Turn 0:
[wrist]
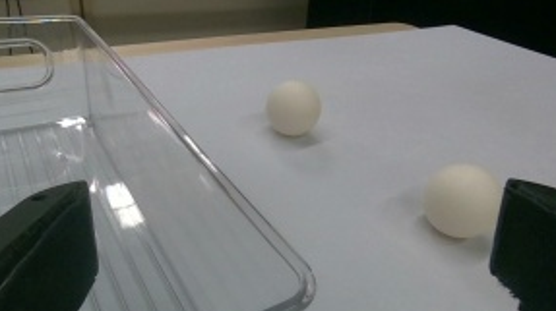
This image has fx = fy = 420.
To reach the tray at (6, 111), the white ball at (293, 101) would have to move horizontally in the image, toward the left.
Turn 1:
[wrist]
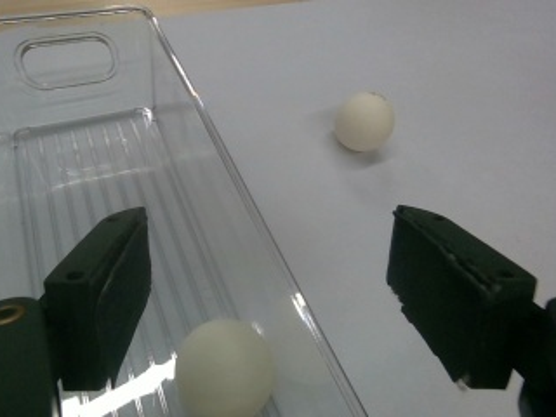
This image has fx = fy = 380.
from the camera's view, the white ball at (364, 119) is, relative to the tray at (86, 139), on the right.
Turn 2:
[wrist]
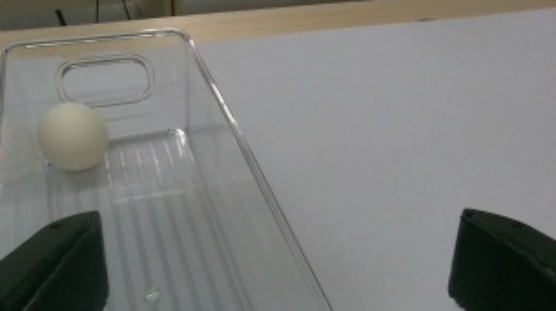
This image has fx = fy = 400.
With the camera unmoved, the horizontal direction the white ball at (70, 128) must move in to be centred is right.
